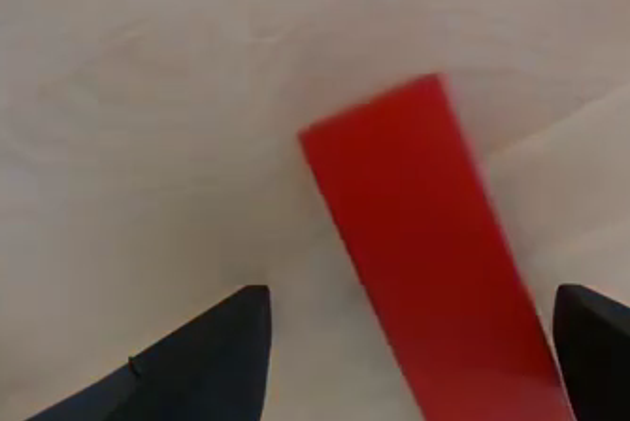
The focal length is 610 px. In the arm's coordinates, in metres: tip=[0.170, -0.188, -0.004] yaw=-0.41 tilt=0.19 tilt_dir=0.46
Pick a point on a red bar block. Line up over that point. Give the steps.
Red bar block: at (434, 287)
Spot straight below the gripper: (400, 310)
Error right in the picture ≈ 0.006 m
Error up in the picture ≈ 0.005 m
Picture right, in the arm's axes = (cos(yaw), sin(yaw)) = (cos(-0.41), sin(-0.41)) = (0.917, -0.399)
Picture up, in the arm's axes = (-sin(yaw), cos(yaw)) = (0.399, 0.917)
Move = error right × picture right + error up × picture up = 0.006 × (0.917, -0.399) + 0.005 × (0.399, 0.917) = (0.007, 0.002) m
Target = tip + move = (0.170, -0.188) + (0.007, 0.002) = (0.177, -0.186) m
Distance to move = √(0.007² + 0.002²) = 0.007 m
Lined up to begin with (within 0.02 m)? 0.007 < 0.02, so yes
